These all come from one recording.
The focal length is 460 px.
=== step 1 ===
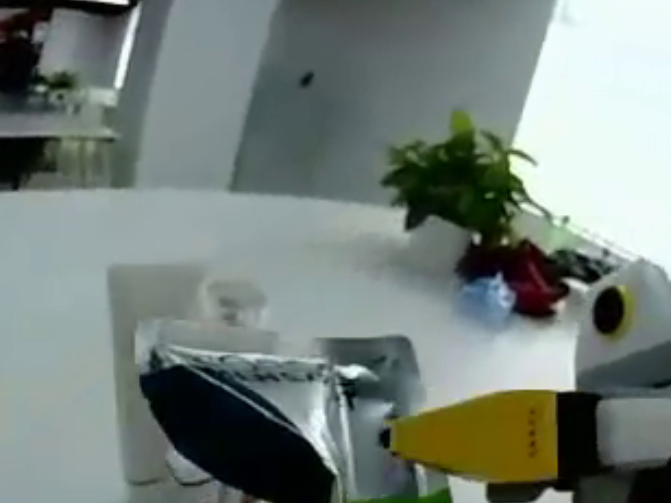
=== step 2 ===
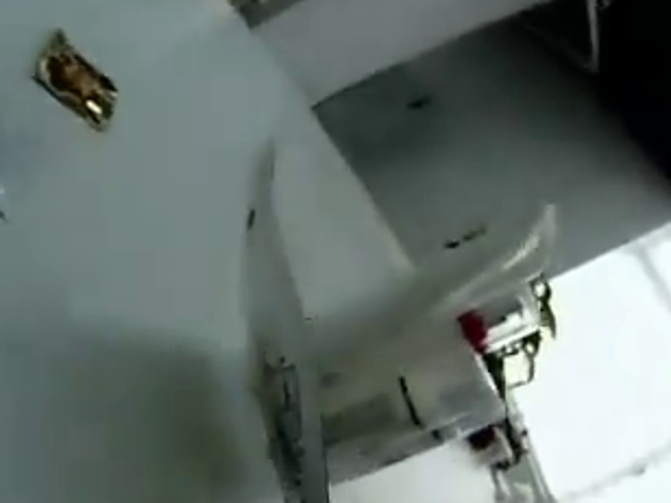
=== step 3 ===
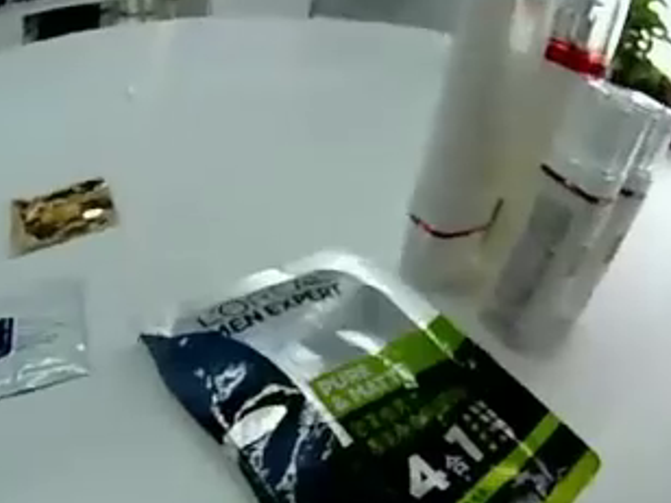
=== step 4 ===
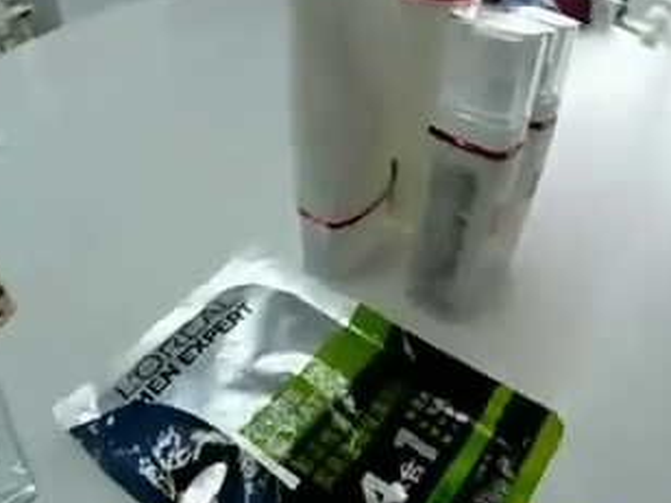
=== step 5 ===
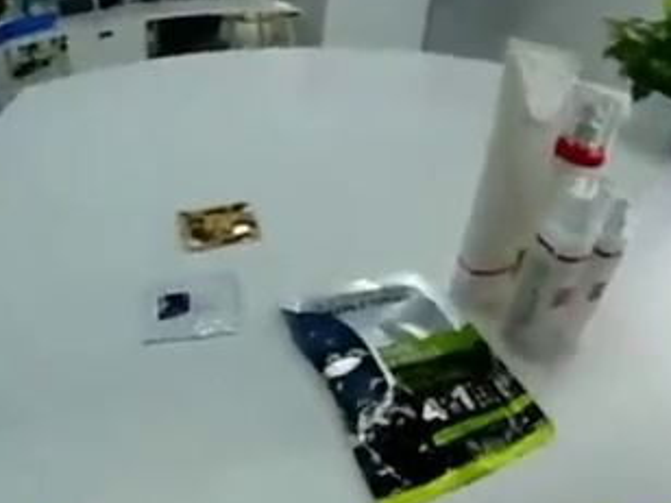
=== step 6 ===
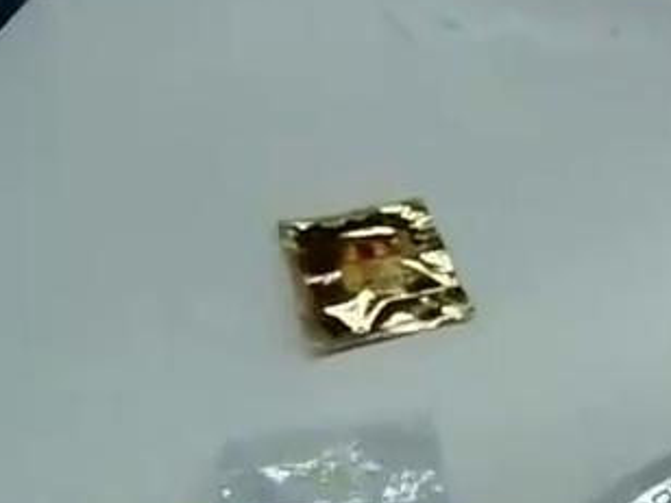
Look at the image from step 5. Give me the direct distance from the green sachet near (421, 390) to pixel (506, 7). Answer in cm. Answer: 319.7
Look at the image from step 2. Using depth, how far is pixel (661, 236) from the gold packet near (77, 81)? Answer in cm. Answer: 293.6
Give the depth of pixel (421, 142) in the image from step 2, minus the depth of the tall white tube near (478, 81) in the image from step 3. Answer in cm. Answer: 296.2
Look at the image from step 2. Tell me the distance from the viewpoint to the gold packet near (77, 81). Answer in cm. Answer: 22.9
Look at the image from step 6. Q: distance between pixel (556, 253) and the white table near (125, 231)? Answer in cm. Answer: 19.1
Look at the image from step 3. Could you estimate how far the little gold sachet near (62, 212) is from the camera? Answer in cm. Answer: 23.7
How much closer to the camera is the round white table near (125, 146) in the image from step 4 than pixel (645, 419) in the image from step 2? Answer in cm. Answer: 158.8
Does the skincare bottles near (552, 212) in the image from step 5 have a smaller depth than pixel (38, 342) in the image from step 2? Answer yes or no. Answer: no
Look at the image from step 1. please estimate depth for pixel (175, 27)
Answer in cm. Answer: 236.3
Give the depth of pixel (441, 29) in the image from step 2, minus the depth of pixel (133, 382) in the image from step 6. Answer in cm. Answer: 254.9
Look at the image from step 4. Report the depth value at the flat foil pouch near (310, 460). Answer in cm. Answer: 14.0
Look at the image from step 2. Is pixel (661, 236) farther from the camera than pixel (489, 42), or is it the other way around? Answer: pixel (489, 42)
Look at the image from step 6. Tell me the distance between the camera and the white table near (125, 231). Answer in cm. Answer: 19.4
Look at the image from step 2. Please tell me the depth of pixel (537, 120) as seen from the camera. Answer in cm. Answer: 289.8
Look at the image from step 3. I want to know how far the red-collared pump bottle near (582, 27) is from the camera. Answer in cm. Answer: 17.1
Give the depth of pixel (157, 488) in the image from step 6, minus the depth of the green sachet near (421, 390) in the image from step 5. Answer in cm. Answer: -12.5
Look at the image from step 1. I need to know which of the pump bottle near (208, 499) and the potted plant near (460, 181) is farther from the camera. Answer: potted plant
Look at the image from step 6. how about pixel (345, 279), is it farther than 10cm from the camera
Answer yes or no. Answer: yes
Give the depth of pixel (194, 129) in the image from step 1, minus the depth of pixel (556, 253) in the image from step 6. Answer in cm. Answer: 257.6
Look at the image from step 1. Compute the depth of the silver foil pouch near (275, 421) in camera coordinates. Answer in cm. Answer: 10.7
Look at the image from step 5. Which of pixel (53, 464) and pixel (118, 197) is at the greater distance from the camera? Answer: pixel (118, 197)
